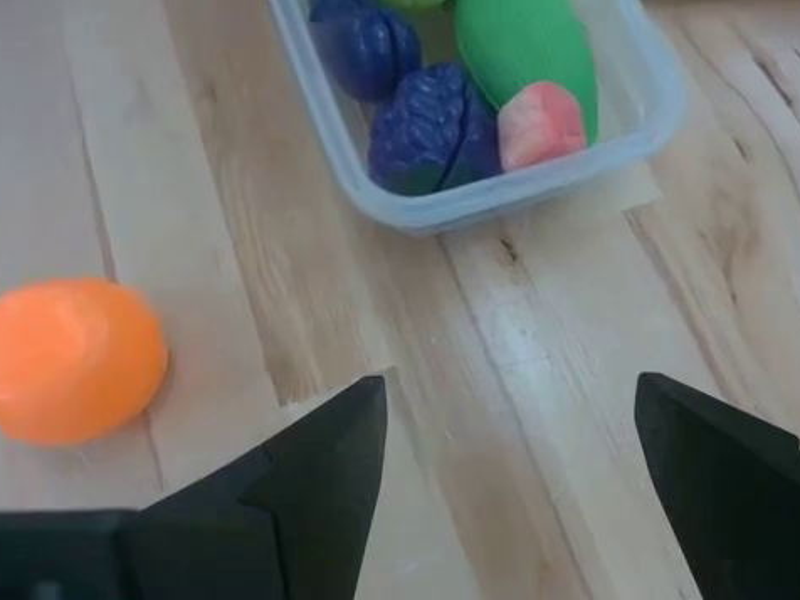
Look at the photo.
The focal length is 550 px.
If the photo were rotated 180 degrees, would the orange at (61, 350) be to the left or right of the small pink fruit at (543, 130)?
right
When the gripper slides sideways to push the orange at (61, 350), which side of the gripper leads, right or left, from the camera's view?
left
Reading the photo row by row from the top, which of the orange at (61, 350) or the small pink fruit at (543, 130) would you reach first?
the small pink fruit
